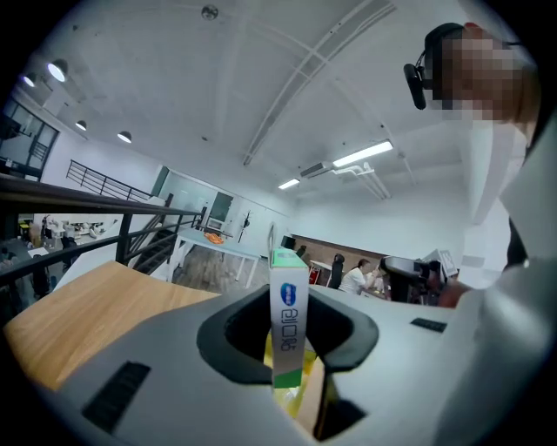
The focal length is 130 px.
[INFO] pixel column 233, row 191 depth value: 15.4 ft
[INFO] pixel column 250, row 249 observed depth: 7.0 ft
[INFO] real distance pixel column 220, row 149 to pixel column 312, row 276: 17.9 ft
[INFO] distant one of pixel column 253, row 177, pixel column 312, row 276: pixel column 253, row 177
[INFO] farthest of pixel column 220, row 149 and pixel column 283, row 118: pixel column 220, row 149
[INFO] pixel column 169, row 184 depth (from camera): 14.7 ft
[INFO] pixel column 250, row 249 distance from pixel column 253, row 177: 11.9 ft
